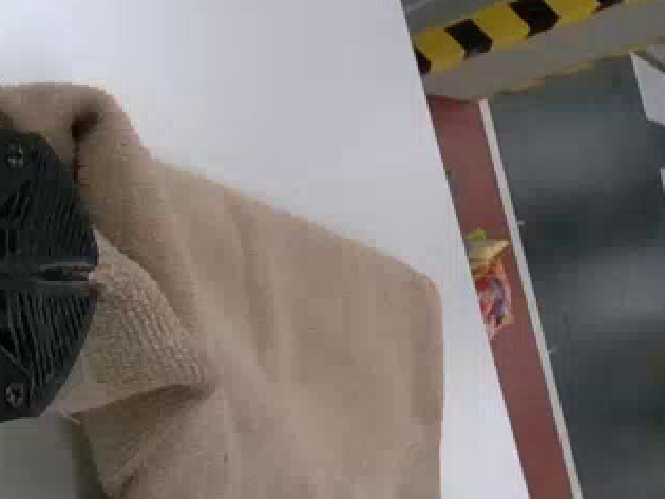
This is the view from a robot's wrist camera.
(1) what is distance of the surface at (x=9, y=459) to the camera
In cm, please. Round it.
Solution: 28 cm
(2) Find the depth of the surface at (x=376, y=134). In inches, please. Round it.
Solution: 22 in
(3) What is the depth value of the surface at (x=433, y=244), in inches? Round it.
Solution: 23 in
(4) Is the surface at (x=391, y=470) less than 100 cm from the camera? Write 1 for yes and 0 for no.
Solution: 1
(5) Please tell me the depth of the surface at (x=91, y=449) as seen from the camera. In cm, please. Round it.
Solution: 31 cm
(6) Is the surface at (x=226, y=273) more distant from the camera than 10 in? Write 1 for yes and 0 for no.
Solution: 1
